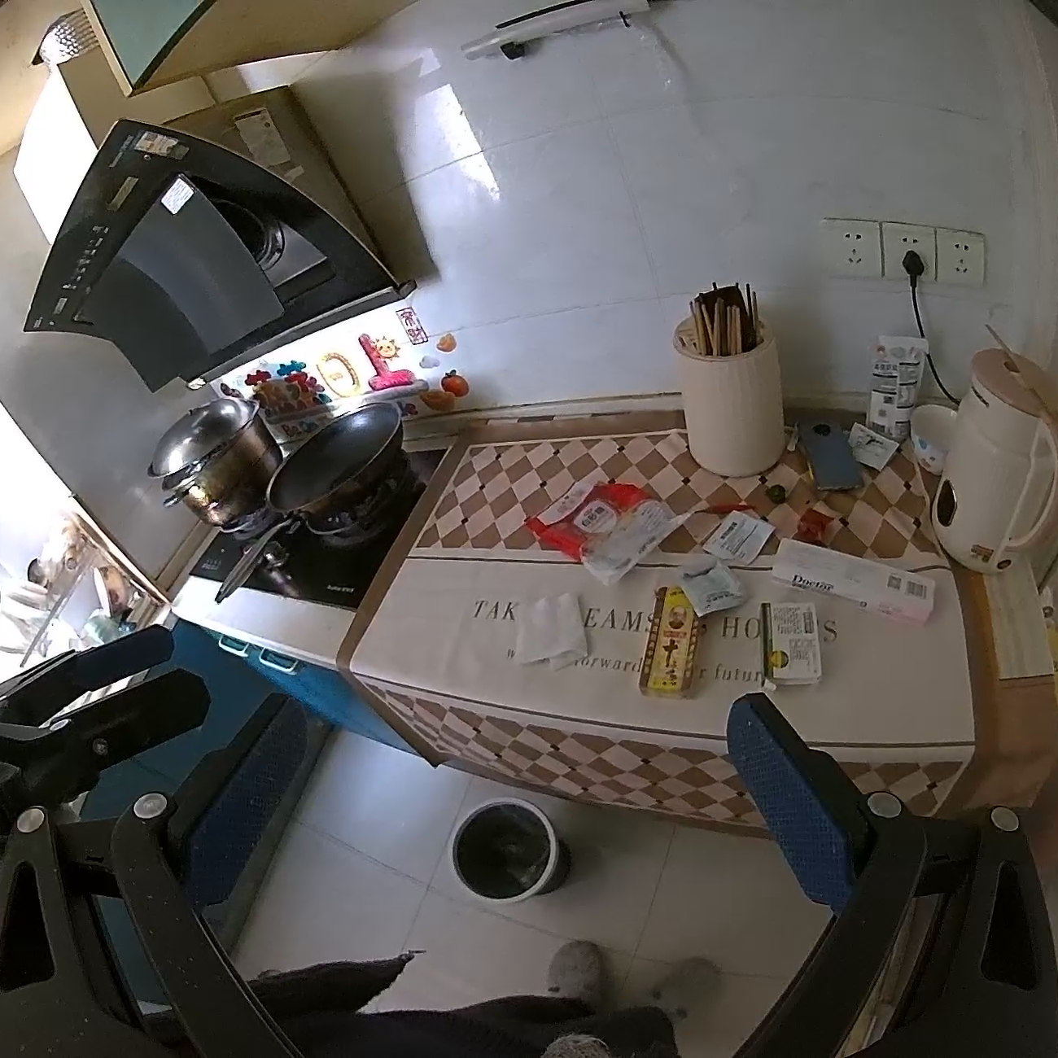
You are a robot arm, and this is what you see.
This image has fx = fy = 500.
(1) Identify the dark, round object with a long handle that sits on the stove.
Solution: It is a frying pan or wok.
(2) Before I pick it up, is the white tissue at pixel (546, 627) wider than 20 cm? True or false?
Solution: False
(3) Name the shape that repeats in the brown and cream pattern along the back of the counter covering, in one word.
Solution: Diamonds
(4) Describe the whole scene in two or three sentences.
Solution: This is a kitchen seen from above, with a dark stove and range hood on the left and a covered counter running along a pale tiled wall. Small boxes, packets and a folded white sheet are scattered on the counter, near a container of chopsticks and an electric appliance. Black gripper arms with blue pads reach in from the lower edges, and a bin stands on the tiled floor.
